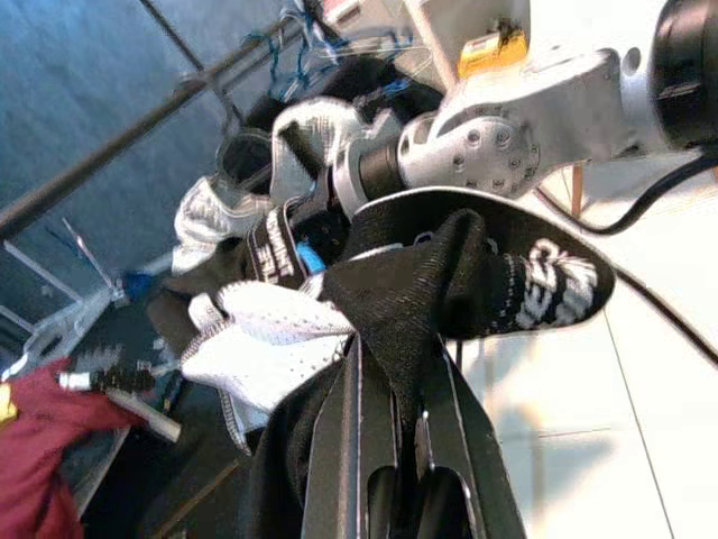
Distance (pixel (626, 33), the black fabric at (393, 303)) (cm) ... 17.2
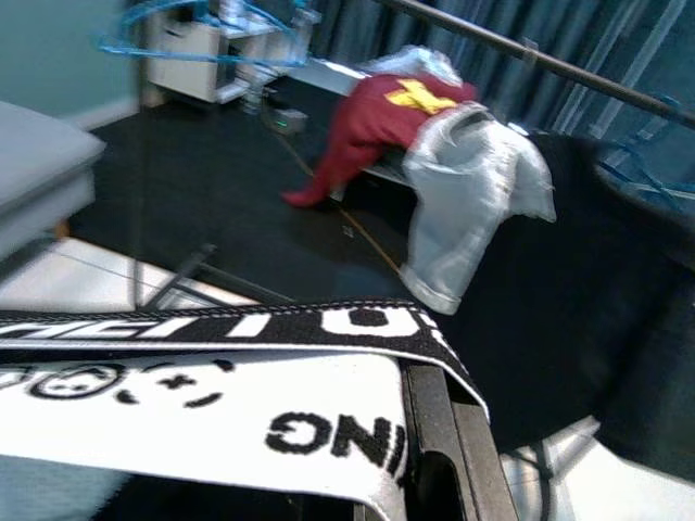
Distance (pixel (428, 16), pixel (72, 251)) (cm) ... 122.0
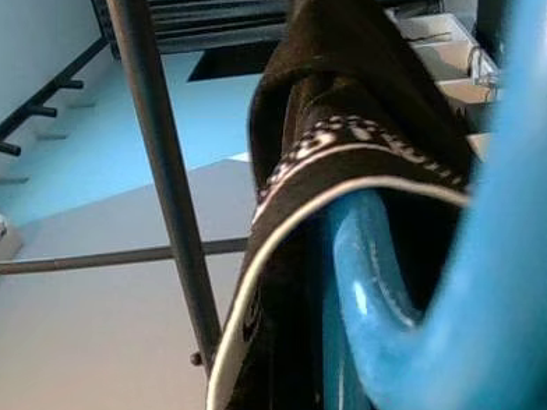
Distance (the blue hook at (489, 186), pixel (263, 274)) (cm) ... 3.1
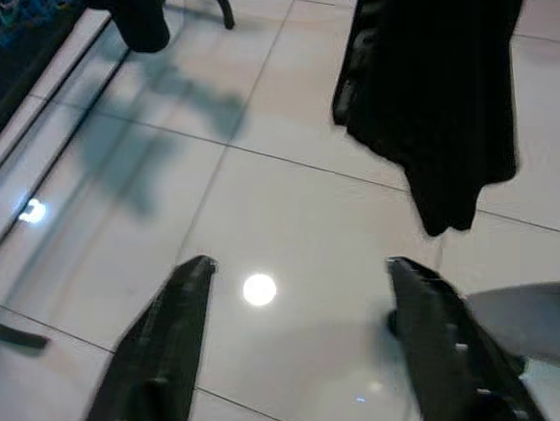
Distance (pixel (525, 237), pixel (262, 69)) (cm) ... 79.5
